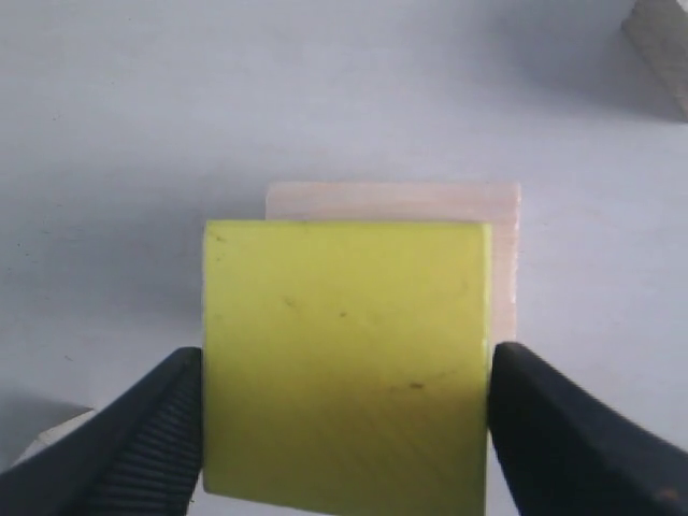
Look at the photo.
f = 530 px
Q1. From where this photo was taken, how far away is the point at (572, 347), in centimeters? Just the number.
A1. 22.7

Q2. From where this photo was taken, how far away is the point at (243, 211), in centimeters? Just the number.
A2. 26.8

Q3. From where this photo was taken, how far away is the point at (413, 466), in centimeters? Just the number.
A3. 10.2

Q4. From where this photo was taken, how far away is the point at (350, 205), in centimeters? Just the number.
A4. 17.0

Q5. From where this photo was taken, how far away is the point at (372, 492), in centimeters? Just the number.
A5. 10.4

